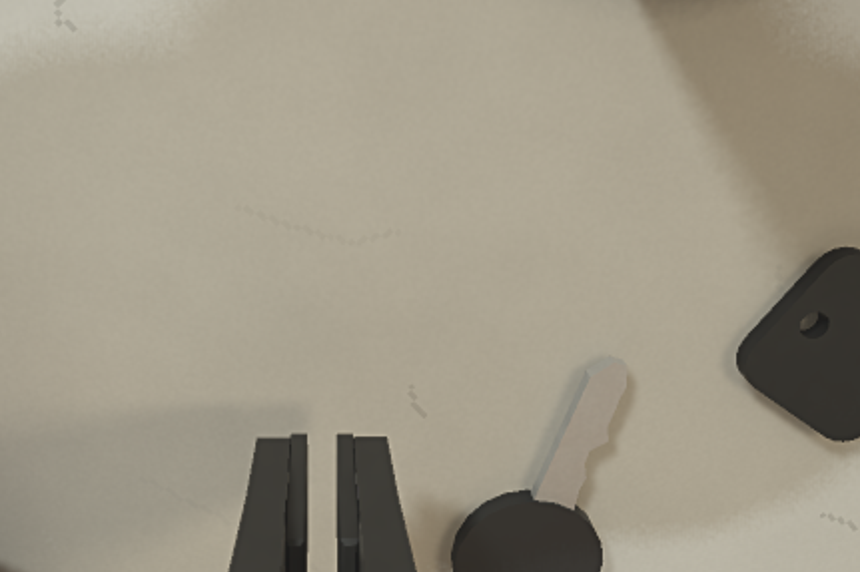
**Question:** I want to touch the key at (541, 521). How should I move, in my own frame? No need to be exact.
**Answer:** 3 cm right, 1 cm down, 1 cm forward

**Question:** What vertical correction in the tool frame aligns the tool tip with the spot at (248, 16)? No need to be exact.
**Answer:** 6 cm up

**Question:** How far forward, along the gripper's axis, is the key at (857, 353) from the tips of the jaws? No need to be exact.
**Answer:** Roughly 1 cm

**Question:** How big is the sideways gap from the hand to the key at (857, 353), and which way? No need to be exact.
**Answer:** 7 cm right

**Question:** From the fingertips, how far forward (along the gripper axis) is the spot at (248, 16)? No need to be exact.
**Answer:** Roughly 1 cm

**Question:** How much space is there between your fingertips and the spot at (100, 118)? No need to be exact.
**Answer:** Roughly 5 cm

